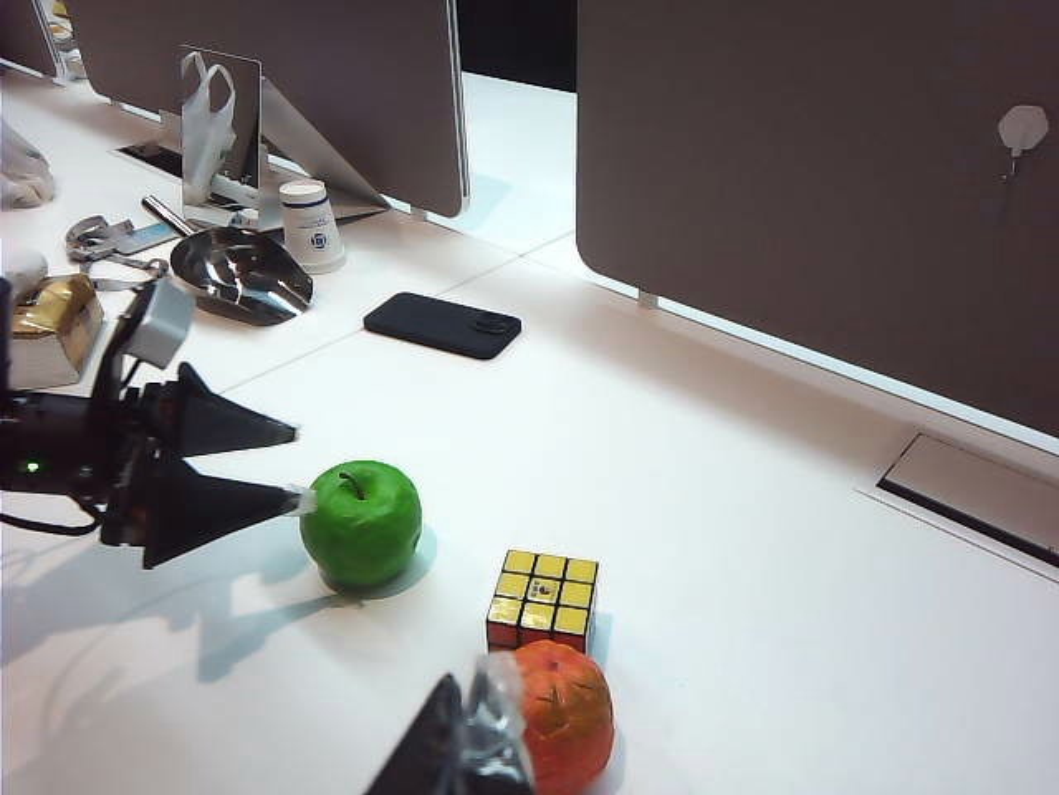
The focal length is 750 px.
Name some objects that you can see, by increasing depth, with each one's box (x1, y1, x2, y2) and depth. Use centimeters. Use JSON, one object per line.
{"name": "orange fruit", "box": [515, 641, 614, 795], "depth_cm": 36.9}
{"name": "rubik's cube", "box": [486, 550, 599, 653], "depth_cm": 43.7}
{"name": "green apple", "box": [301, 460, 422, 590], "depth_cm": 48.1}
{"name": "white wall hook", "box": [998, 104, 1049, 157], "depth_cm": 53.1}
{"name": "gray desk divider", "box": [577, 0, 1059, 437], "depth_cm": 61.9}
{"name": "gold box", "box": [10, 273, 103, 389], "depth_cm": 71.2}
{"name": "black smartphone", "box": [364, 292, 521, 359], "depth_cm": 79.1}
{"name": "metal scoop", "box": [144, 197, 313, 326], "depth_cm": 85.9}
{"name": "white paper cup", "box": [280, 179, 346, 275], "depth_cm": 92.3}
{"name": "gray desk divider", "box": [68, 0, 470, 217], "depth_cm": 98.2}
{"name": "metal keychain", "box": [65, 215, 169, 292], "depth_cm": 100.7}
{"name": "white plastic bag", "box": [180, 51, 237, 205], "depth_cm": 106.2}
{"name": "white plastic bag", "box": [0, 119, 55, 210], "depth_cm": 115.7}
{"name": "gray desk divider", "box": [0, 0, 60, 76], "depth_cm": 182.3}

